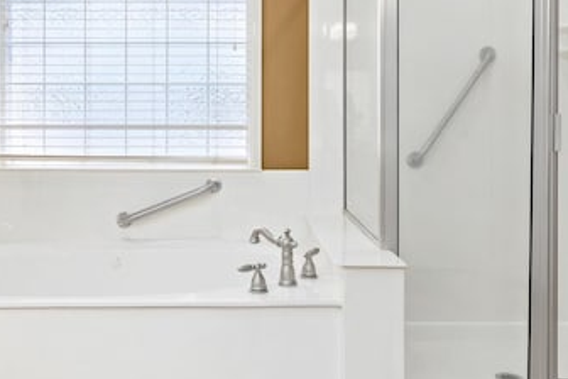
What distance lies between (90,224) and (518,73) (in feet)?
6.34

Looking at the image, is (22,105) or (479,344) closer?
(479,344)

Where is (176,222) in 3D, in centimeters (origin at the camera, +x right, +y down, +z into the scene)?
(-48, 15, 333)

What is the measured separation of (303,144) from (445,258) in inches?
37.0

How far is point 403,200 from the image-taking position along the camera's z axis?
248 centimetres

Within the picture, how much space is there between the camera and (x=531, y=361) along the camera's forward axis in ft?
8.18

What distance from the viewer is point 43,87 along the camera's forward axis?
3302mm

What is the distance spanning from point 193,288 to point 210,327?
906 millimetres

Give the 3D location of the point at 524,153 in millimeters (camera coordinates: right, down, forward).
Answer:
(799, -124, 2487)

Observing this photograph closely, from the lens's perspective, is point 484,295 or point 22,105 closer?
point 484,295

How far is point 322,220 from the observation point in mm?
3115

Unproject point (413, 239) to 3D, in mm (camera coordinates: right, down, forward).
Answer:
(437, 166, 2549)

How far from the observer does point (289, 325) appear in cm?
227

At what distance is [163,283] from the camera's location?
313cm

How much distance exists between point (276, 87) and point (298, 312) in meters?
1.32

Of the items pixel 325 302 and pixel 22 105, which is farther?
pixel 22 105

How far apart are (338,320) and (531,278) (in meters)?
0.69

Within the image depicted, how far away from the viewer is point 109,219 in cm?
331

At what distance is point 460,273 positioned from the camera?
2.67m

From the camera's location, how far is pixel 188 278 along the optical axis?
10.3 feet

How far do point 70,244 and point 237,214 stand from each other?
75cm
